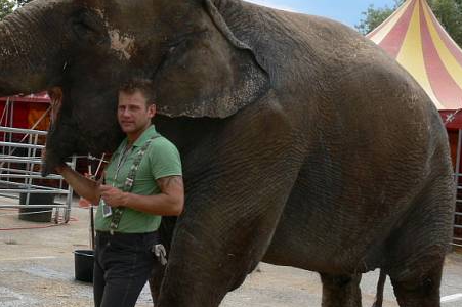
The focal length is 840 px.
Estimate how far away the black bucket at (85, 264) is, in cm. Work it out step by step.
Endpoints: (84, 248), (84, 283)
Actual span ~ 35.1 cm
Apparent span = 283 - 248 = 35 px
Depth = focal length * actual span / apparent span = 840 * 35.1 / 35 = 842.4 cm
